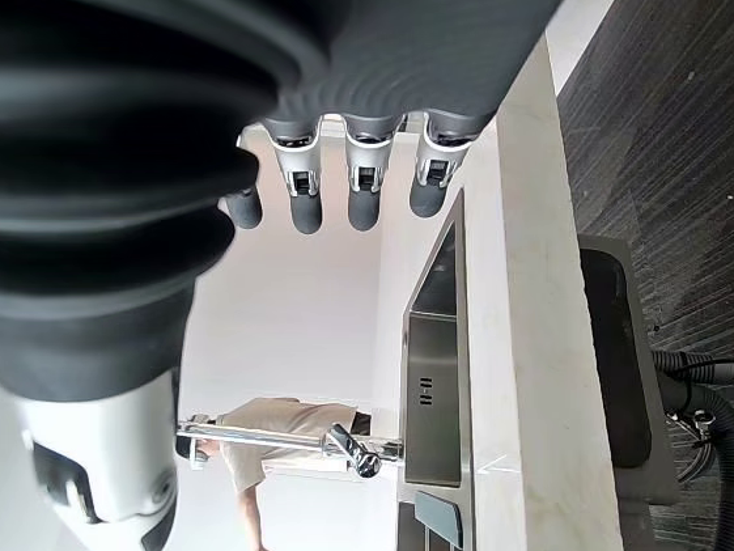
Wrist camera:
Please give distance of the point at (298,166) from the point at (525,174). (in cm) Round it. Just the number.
26
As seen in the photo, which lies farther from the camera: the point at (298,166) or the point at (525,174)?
point at (525,174)
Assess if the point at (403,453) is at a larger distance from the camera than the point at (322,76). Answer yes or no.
yes
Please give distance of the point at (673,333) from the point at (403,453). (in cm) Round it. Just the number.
85
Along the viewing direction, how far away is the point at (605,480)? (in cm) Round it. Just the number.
28
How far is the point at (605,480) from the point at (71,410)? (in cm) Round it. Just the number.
32
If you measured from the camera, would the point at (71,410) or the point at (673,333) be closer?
point at (71,410)
